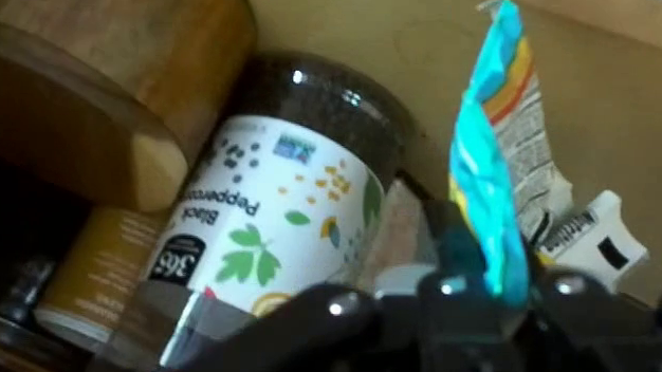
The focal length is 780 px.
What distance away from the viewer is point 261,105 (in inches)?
10.26

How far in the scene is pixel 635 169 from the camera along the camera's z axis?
0.26m

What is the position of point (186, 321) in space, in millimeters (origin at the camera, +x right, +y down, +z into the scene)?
(-43, 41, 231)

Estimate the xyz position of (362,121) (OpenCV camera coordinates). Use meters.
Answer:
(0.011, -0.022, 0.263)

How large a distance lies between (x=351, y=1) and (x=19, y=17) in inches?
3.67

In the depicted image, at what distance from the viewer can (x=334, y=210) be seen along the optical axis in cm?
25.0

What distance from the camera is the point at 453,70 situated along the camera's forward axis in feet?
0.80

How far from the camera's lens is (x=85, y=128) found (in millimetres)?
231

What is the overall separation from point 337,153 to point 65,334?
0.12 metres

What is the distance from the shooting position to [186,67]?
0.762ft

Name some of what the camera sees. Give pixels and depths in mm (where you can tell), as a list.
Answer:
- Black Peppercorn jar (271, 201): 242 mm
- round wooden box (91, 21): 215 mm
- sachet (488, 148)

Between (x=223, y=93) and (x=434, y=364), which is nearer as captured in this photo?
(x=434, y=364)

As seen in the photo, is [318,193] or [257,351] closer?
[257,351]

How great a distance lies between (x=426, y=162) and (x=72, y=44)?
147 mm

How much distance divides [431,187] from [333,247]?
3.47 inches

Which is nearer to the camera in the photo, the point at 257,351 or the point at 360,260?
the point at 257,351

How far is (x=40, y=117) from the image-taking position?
0.23 m

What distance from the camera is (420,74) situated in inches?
9.96
